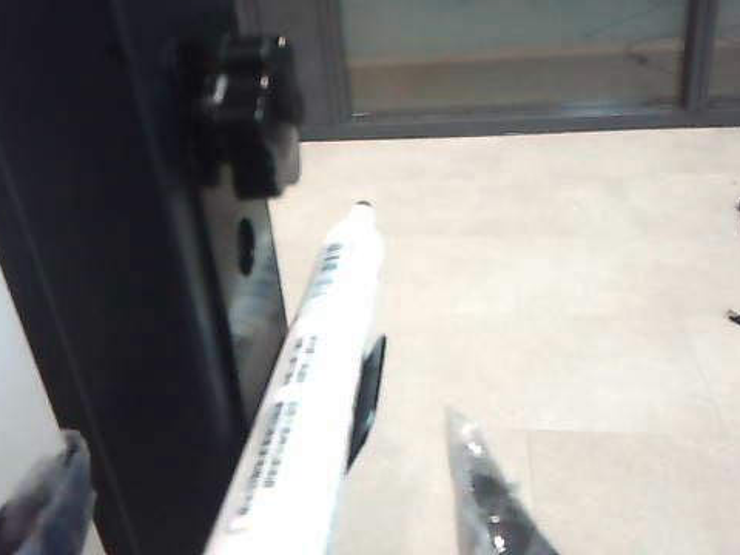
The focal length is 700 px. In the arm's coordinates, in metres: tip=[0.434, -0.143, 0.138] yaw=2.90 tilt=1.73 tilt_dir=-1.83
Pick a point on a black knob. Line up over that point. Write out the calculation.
Black knob: pixel (242, 110)
Spot straight below the gripper: (270, 457)
Error right in the picture ≈ 0.002 m
Error up in the picture ≈ 0.009 m
Picture right, in the arm's axes = (cos(yaw), sin(yaw)) = (cos(2.90), sin(2.90)) = (-0.971, 0.239)
Picture up, in the arm's axes = (-sin(yaw), cos(yaw)) = (-0.239, -0.971)
Move = error right × picture right + error up × picture up = 0.002 × (-0.971, 0.239) + 0.009 × (-0.239, -0.971) = (-0.004, -0.008) m
New position = tip + move = (0.434, -0.143) + (-0.004, -0.008) = (0.430, -0.151) m
Distance to move = √((-0.004)² + (-0.008)²) = 0.009 m
Lined up already (within 0.02 m)? 0.009 < 0.02, so yes
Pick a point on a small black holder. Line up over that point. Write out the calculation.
Small black holder: pixel (369, 401)
Spot straight below the gripper: (270, 457)
Error right in the picture ≈ 0.014 m
Error up in the picture ≈ 0.016 m
Picture right, in the arm's axes = (cos(yaw), sin(yaw)) = (cos(2.90), sin(2.90)) = (-0.971, 0.239)
Picture up, in the arm's axes = (-sin(yaw), cos(yaw)) = (-0.239, -0.971)
Move = error right × picture right + error up × picture up = 0.014 × (-0.971, 0.239) + 0.016 × (-0.239, -0.971) = (-0.017, -0.012) m
New position = tip + move = (0.434, -0.143) + (-0.017, -0.012) = (0.417, -0.155) m
Distance to move = √((-0.017)² + (-0.012)²) = 0.021 m
Lined up already (within 0.02 m)? 0.021 ≥ 0.02, so no
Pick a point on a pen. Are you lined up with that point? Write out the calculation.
Pen: pixel (313, 401)
Spot straight below the gripper: (270, 457)
Error right in the picture ≈ 0.005 m
Error up in the picture ≈ 0.012 m
Picture right, in the arm's axes = (cos(yaw), sin(yaw)) = (cos(2.90), sin(2.90)) = (-0.971, 0.239)
Picture up, in the arm's axes = (-sin(yaw), cos(yaw)) = (-0.239, -0.971)
Move = error right × picture right + error up × picture up = 0.005 × (-0.971, 0.239) + 0.012 × (-0.239, -0.971) = (-0.008, -0.010) m
New position = tip + move = (0.434, -0.143) + (-0.008, -0.010) = (0.426, -0.153) m
Distance to move = √((-0.008)² + (-0.010)²) = 0.013 m
Lined up (within 0.02 m)? 0.013 < 0.02, so yes
